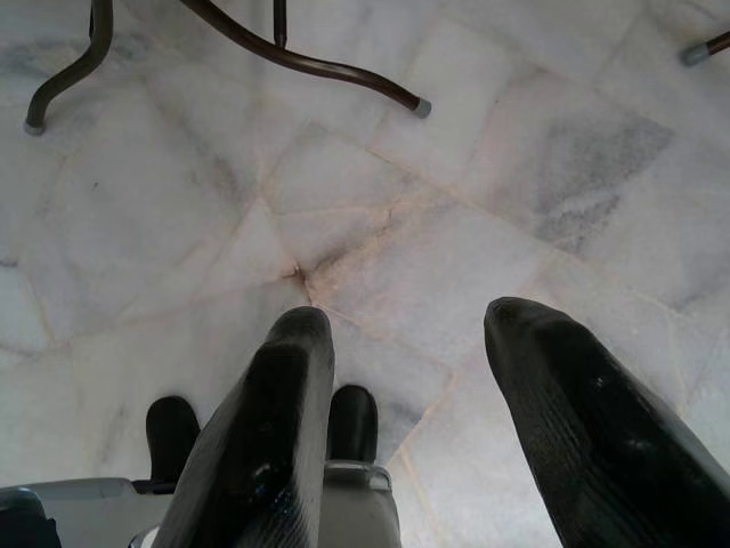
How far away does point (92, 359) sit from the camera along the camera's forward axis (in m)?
0.671

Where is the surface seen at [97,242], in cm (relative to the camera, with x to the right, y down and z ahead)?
(-41.3, -4.7, 70.6)

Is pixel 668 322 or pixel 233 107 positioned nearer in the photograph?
pixel 668 322

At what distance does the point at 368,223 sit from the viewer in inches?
27.03

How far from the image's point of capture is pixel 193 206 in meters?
0.708

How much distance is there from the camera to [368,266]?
675 mm

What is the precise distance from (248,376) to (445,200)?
2.113 feet

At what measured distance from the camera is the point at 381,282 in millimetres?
670

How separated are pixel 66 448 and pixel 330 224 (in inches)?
19.21

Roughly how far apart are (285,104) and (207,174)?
16.5 cm

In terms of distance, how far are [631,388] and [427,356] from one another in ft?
1.950

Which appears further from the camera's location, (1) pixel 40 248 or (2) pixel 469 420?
(1) pixel 40 248

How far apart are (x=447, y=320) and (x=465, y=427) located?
0.147 meters

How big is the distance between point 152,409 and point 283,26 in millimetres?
552

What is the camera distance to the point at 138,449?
2.103ft

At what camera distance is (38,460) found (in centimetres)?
64.8

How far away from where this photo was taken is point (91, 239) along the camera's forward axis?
708 millimetres

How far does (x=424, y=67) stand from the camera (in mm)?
725

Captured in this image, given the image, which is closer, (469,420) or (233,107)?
(469,420)

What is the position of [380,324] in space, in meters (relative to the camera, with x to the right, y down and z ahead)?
(0.021, 0.074, 0.659)

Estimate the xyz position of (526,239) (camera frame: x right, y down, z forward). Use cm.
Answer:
(23.4, -4.9, 67.1)
